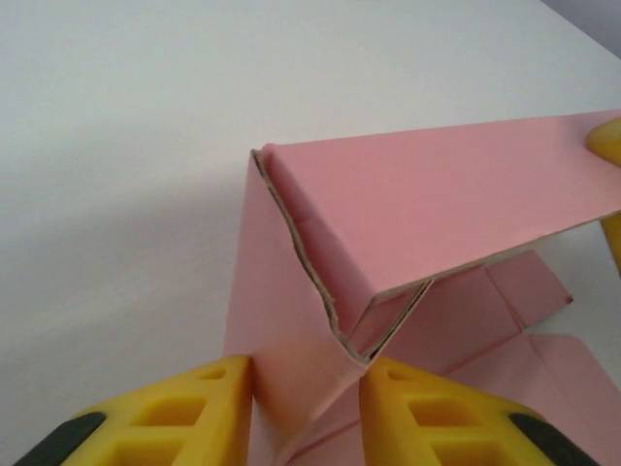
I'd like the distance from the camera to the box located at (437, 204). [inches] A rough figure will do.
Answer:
3
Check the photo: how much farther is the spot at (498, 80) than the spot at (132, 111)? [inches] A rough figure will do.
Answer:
6
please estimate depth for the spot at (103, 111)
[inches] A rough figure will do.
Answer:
8
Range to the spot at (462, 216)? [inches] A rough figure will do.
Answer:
3
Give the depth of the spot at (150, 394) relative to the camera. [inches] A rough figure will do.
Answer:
3
